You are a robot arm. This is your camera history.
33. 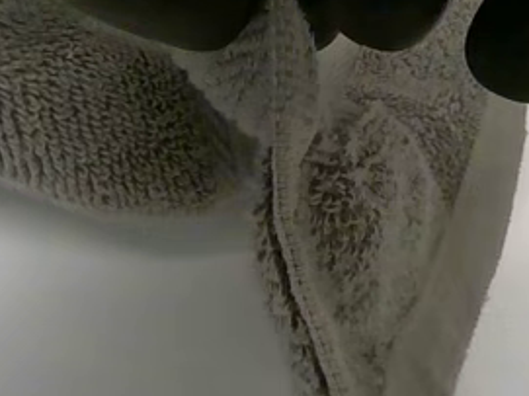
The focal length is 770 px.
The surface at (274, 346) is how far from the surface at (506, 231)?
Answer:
0.099 m
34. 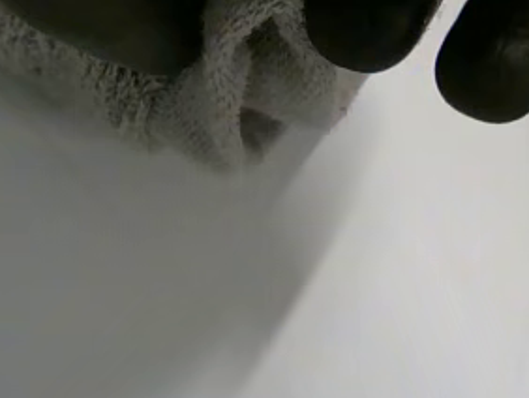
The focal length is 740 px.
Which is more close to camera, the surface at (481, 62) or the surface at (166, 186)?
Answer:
the surface at (481, 62)
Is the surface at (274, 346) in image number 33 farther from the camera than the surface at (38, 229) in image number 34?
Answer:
yep
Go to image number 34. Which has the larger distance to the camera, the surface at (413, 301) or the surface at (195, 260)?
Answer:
the surface at (413, 301)
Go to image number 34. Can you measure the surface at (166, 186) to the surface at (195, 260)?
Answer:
0.019 m
